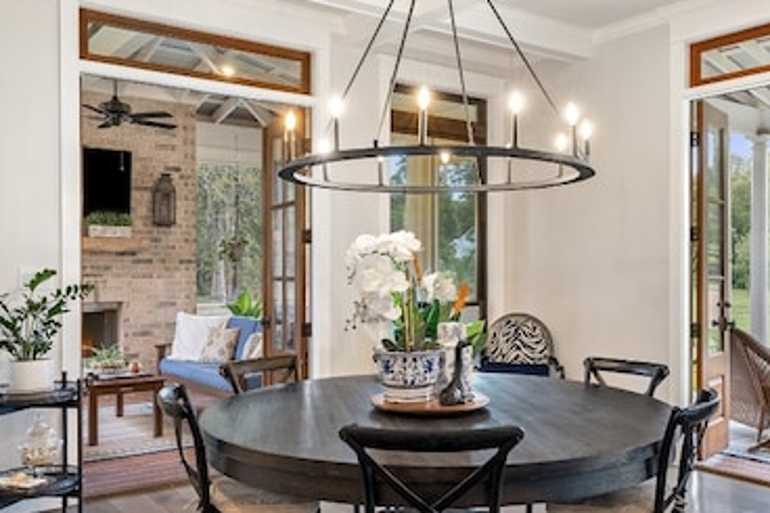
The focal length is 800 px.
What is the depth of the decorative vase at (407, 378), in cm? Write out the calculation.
Edge pixels: (376, 372), (441, 372)
True size: about 22.8 cm
Size in pixels = 441 - 376 = 65 px
Distance = focal length * true size / size in pixels = 800 * 22.8 / 65 = 280.6 cm
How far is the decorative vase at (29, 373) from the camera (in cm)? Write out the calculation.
Edge pixels: (10, 375), (54, 375)
True size: about 20.6 cm
Size in pixels = 54 - 10 = 44 px
Distance = focal length * true size / size in pixels = 800 * 20.6 / 44 = 374.5 cm
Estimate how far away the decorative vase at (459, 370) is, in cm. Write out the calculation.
Edge pixels: (467, 342), (445, 405)
True size: about 23.3 cm
Size in pixels = sqrt((467 - 445)^2 + (405 - 342)^2) = 67 px
Distance = focal length * true size / size in pixels = 800 * 23.3 / 67 = 278.2 cm
